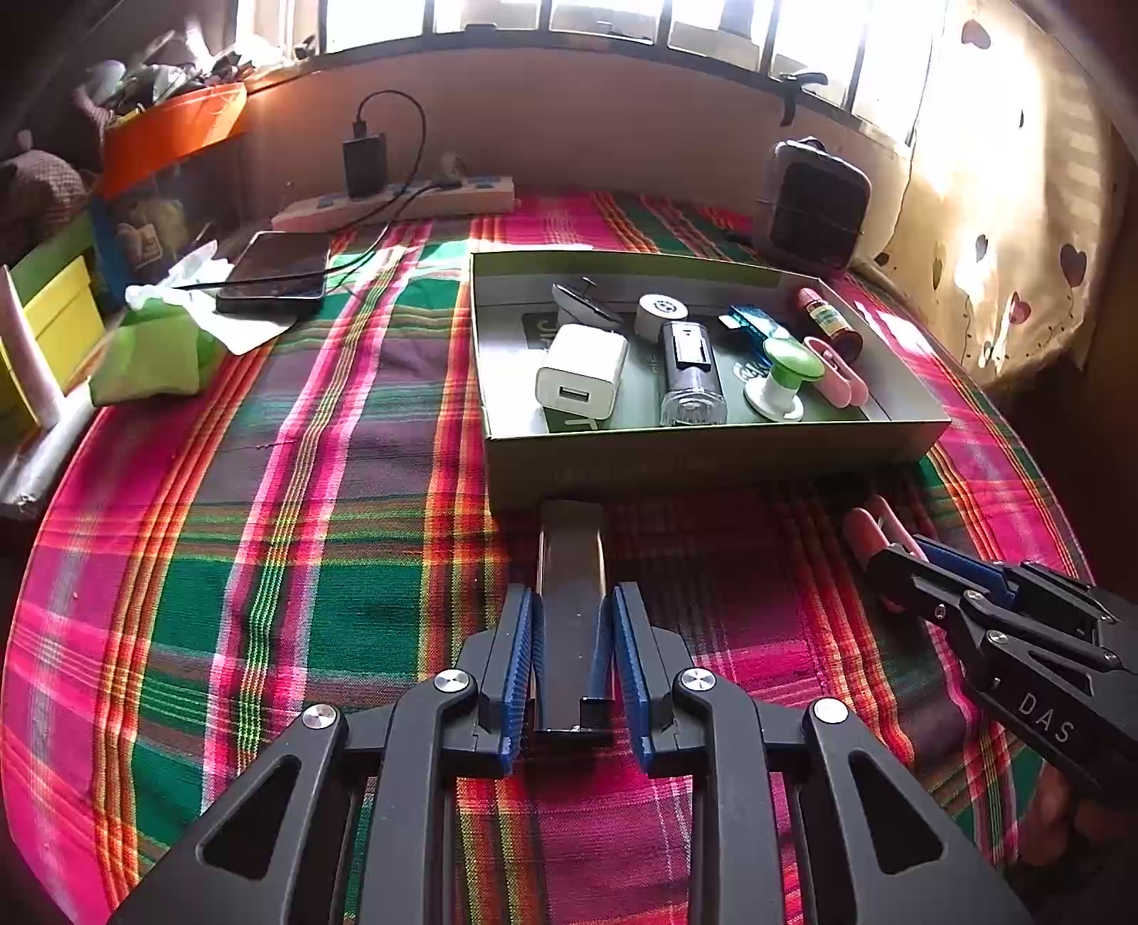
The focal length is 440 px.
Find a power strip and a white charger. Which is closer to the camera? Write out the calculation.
Power strip: pixel (399, 203), depth: about 34.1 cm
White charger: pixel (584, 374), depth: about 17.0 cm
Compare the depths: 17.0 < 34.1
Closer: white charger
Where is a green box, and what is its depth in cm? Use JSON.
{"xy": [712, 456], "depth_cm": 14.8}
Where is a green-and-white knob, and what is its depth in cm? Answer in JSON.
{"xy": [783, 371], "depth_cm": 18.3}
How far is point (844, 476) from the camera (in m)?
0.182
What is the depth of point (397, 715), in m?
0.066
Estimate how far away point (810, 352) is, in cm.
18.8
